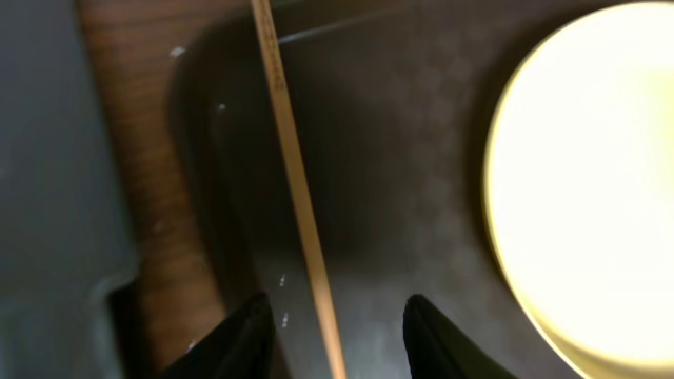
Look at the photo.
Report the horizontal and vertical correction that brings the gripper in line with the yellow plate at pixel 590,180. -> 12.8 centimeters right / 0.1 centimeters up
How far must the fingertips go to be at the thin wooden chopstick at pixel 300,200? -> 7.4 centimeters
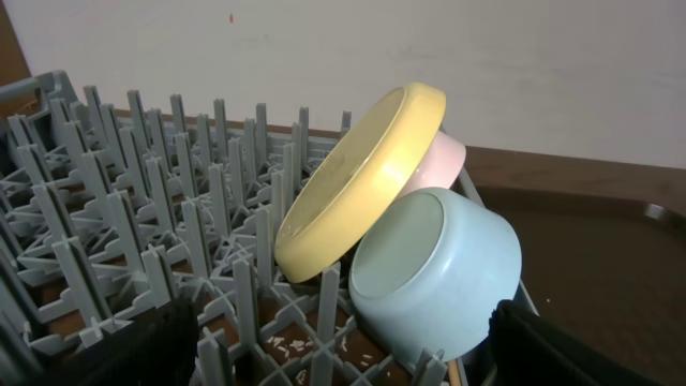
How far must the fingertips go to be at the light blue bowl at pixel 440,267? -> 10.9 centimeters
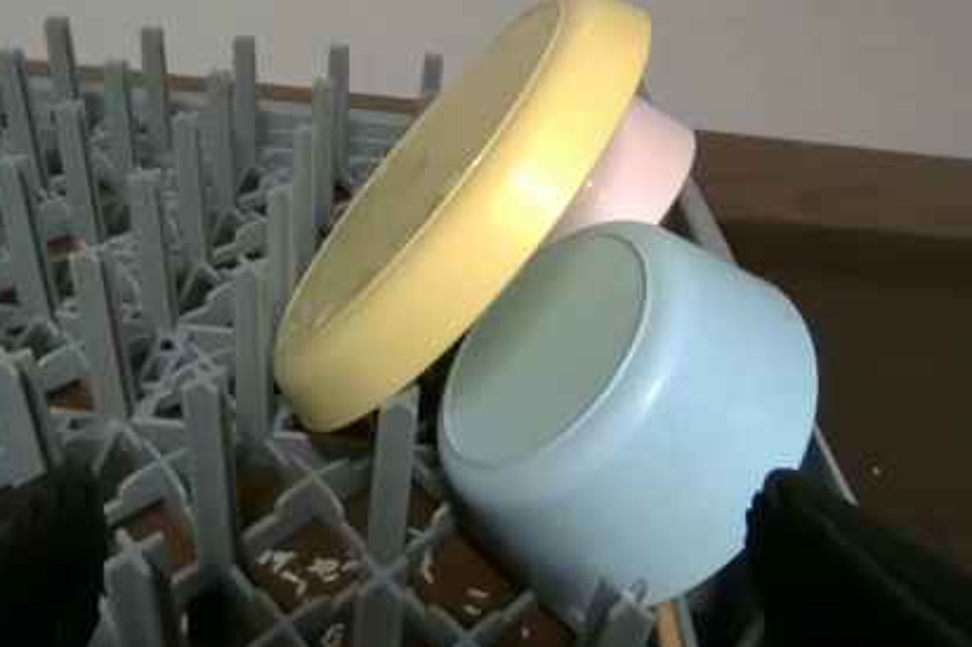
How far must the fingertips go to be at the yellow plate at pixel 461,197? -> 10.9 centimeters
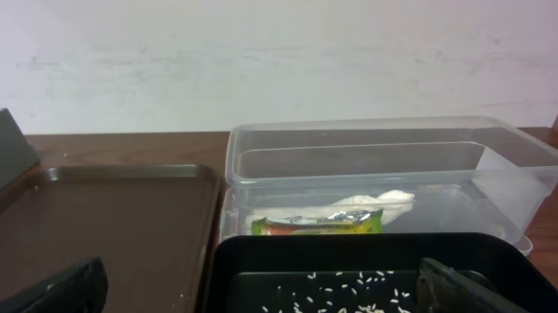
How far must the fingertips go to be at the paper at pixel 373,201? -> 24.0 centimeters
